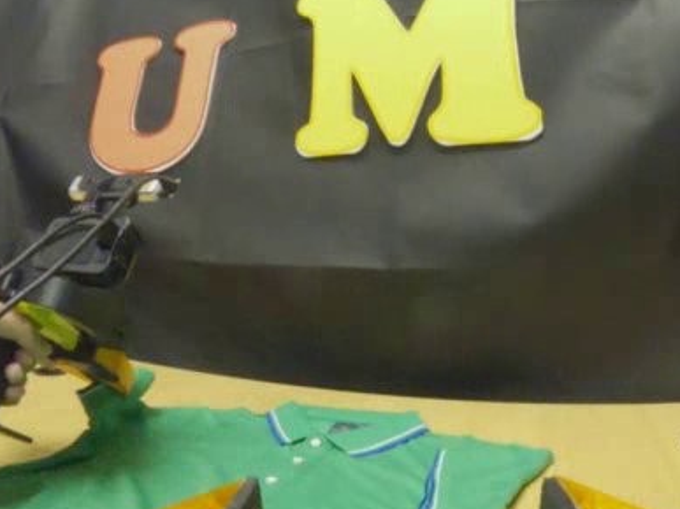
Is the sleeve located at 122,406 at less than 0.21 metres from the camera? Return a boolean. False
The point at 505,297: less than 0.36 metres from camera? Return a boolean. False
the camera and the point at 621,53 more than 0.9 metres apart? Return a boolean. False
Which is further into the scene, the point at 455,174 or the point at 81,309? The point at 455,174, I'd say.
